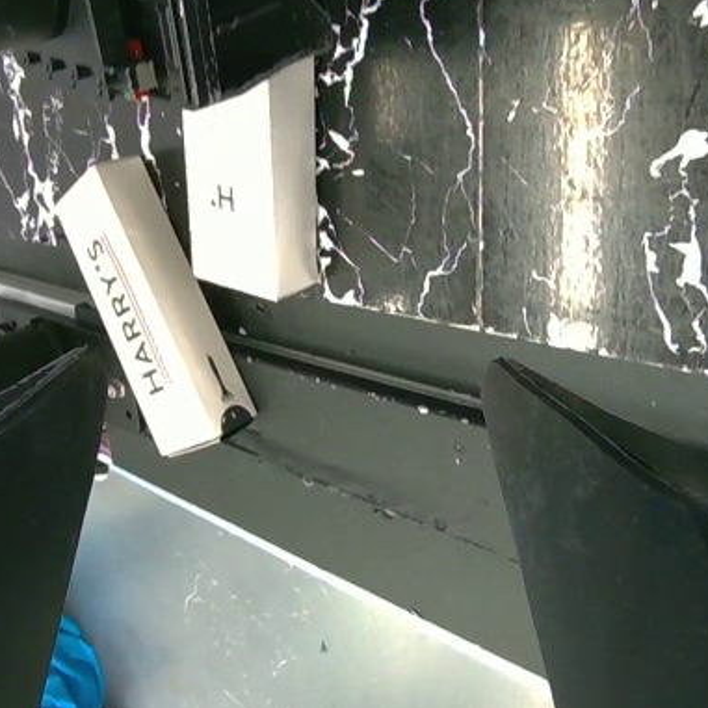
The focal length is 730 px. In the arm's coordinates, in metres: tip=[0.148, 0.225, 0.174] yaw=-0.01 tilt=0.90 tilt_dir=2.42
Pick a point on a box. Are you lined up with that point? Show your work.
Box: pixel (173, 355)
Spot straight below the gripper: (599, 227)
Offset right in the image ≈ -0.204 m
Offset up in the image ≈ -0.100 m
Image right, in the arm's axes = (cos(yaw), sin(yaw)) = (cos(-0.01), sin(-0.01)) = (1.000, -0.010)
Image up, in the arm's axes = (-sin(yaw), cos(yaw)) = (0.010, 1.000)
Move = offset right × image right + offset up × image up = -0.204 × (1.000, -0.010) + (-0.100) × (0.010, 1.000) = (-0.205, -0.098) m
New position = tip + move = (0.148, 0.225) + (-0.205, -0.098) = (-0.057, 0.127) m
Distance to move = √((-0.205)² + (-0.098)²) = 0.227 m
Lined up (within 0.02 m)? 0.227 ≥ 0.02, so no
